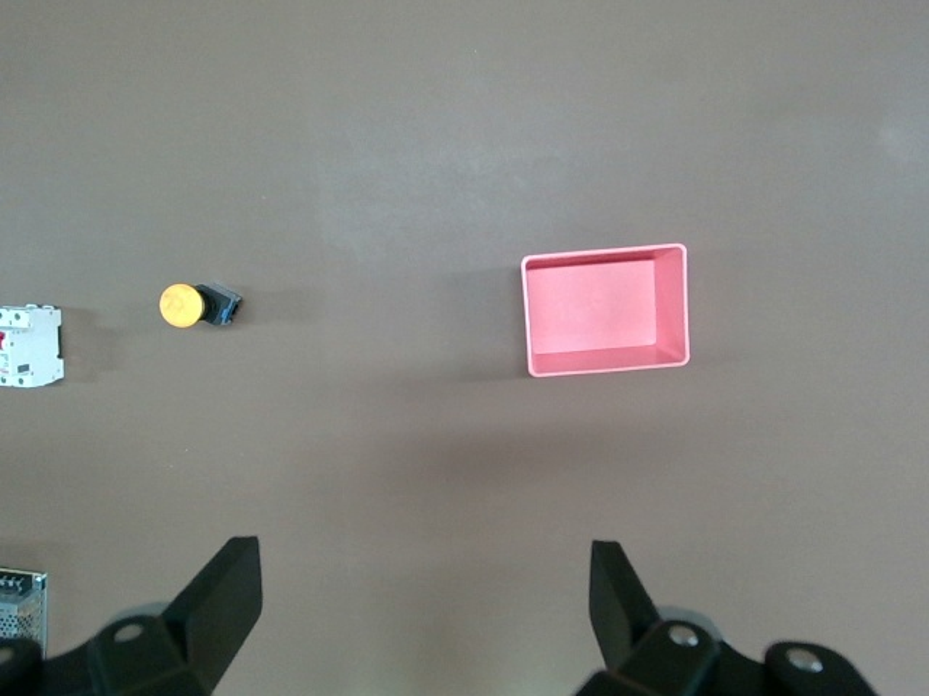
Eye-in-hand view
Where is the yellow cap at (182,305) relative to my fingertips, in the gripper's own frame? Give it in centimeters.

Move the gripper 24.0 centimeters to the left, 6.1 centimeters up and 34.4 centimeters forward.

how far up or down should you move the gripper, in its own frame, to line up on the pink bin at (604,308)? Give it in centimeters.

The up/down move of the end effector in its own frame that lines it up with the pink bin at (604,308) is 5.5 centimeters up.

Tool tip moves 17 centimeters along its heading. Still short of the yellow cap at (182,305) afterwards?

yes

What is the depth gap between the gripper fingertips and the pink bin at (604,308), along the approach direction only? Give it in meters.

0.407 meters forward.

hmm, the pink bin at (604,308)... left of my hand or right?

right

